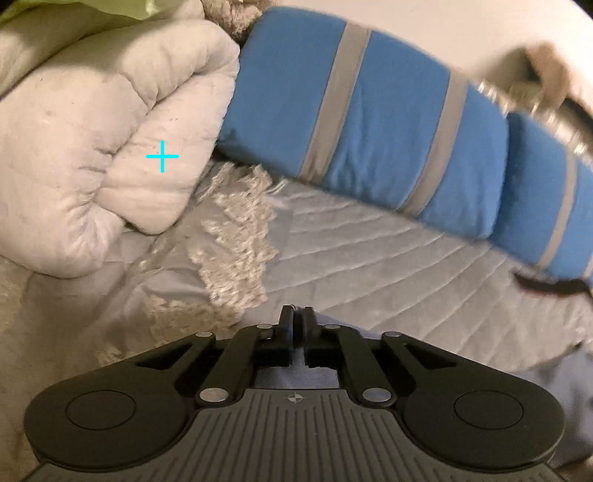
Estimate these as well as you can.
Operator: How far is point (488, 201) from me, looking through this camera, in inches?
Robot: approximately 17.9 inches
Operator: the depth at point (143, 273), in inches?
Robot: approximately 10.1 inches
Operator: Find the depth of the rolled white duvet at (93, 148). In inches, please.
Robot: approximately 7.4 inches
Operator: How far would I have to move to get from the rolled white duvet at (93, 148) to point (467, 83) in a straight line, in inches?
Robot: approximately 24.0 inches
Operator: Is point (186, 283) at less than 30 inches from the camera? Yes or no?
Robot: yes
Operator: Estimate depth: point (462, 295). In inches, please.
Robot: approximately 14.6 inches
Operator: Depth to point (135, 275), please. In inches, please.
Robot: approximately 9.9 inches
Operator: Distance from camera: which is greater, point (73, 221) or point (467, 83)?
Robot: point (467, 83)
